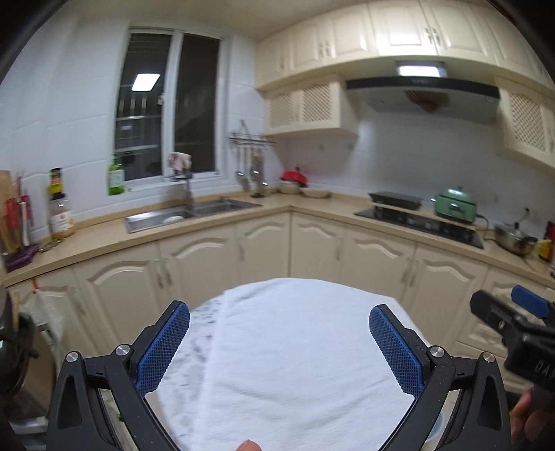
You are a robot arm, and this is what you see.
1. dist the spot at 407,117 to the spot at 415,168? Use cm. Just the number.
39
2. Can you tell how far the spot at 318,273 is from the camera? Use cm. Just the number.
149
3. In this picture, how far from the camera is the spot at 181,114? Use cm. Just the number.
143
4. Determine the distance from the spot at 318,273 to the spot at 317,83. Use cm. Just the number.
146
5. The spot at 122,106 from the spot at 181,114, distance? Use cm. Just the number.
51
